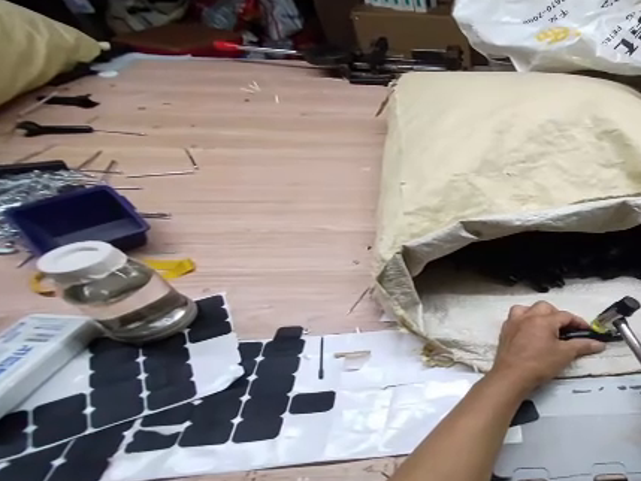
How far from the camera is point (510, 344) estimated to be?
400mm

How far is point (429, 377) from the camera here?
1.498ft

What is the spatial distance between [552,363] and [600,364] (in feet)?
0.22

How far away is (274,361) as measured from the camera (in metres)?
0.53

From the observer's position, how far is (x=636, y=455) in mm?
319

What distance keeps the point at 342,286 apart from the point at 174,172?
0.42 meters

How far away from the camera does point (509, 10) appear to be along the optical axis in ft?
3.13

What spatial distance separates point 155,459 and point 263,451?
0.08 metres

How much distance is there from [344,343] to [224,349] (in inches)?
4.56

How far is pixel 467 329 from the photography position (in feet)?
1.61

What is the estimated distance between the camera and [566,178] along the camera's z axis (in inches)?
21.12

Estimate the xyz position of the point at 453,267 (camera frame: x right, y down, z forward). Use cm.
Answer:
(14.7, 4.0, 56.6)

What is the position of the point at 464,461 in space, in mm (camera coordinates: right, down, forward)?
(86, 198, 299)

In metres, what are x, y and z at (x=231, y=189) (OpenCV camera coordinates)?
(-0.113, -0.095, 0.839)

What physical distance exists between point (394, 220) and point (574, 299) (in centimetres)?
23.6

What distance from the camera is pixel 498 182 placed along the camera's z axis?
548 millimetres

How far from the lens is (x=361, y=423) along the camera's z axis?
17.30 inches
